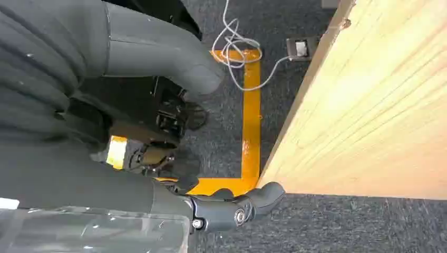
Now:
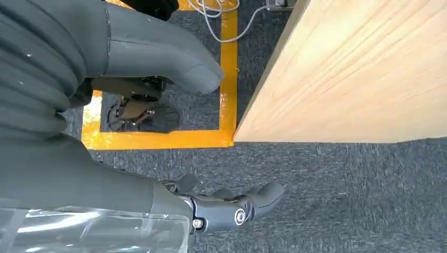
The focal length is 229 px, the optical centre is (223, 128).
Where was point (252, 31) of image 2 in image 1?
[275, 80]
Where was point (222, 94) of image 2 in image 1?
[245, 141]
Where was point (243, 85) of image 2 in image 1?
[267, 132]
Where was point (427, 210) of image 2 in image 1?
out of view
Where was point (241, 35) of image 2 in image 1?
[263, 84]
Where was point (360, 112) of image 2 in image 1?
[401, 163]
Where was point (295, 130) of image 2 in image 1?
[325, 182]
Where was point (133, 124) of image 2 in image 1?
[153, 170]
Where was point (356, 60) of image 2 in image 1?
[395, 103]
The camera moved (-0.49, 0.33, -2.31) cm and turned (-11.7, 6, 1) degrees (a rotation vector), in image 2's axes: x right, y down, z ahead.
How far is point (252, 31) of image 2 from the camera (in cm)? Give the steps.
Match in image 1: (275, 80)
Lens distortion: small
Corrected for the turn = (275, 80) rotated by (11.7, -6, -1) degrees = (252, 29)
Parallax in y = 29 − 31 = -2 px, too small to triangulate
Depth ≈ 88.3 cm
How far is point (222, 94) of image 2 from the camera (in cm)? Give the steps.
Match in image 1: (245, 141)
Lens distortion: small
Corrected for the turn = (245, 141) rotated by (11.7, -6, -1) degrees = (221, 94)
Parallax in x = 221 − 222 = -1 px, too small to triangulate
Depth ≈ 84.0 cm
